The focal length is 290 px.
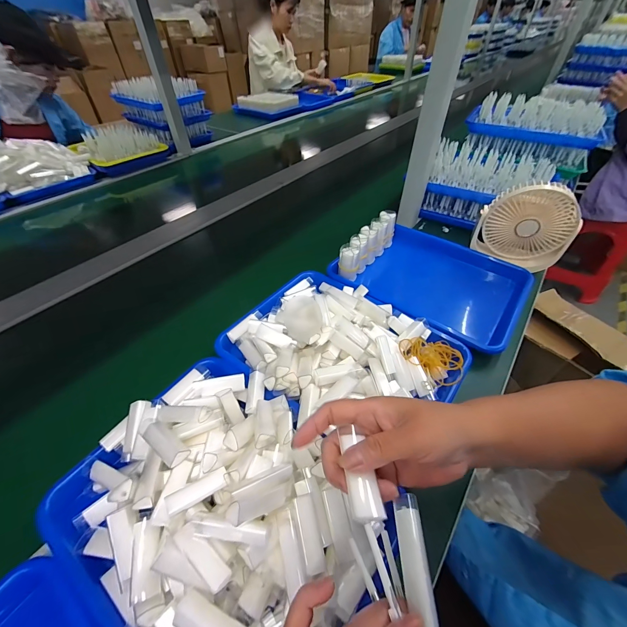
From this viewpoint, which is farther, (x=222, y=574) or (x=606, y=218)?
(x=606, y=218)

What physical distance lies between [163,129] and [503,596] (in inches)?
56.48

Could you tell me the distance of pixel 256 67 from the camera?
1.648 metres

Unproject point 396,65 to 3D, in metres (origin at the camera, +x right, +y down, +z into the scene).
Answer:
(0.617, -1.853, 2.166)

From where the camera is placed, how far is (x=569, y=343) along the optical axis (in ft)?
2.410

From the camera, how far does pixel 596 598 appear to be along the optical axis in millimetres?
203

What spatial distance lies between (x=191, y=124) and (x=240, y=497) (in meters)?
1.354

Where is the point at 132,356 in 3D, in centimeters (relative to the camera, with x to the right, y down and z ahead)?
(-60.8, 14.6, 97.6)

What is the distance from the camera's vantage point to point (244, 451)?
312 mm

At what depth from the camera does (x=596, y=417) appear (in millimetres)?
248

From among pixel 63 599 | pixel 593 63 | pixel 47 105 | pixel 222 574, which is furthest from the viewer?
pixel 593 63

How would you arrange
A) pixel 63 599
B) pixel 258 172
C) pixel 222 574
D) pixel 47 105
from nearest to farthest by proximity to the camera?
pixel 222 574 < pixel 63 599 < pixel 47 105 < pixel 258 172

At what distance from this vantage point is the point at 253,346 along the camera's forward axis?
0.436 m

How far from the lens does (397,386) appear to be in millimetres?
401

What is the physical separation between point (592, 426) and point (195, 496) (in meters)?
0.357

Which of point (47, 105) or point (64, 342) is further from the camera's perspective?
point (47, 105)

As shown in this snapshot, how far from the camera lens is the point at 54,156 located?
0.906 metres

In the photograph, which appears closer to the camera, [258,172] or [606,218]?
[606,218]

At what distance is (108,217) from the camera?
1.265m

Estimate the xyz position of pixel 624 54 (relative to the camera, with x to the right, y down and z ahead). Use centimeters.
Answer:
(134.6, -111.9, 125.4)

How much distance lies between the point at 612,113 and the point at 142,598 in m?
1.831

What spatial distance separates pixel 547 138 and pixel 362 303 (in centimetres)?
70.7

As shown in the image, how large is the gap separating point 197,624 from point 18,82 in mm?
1435
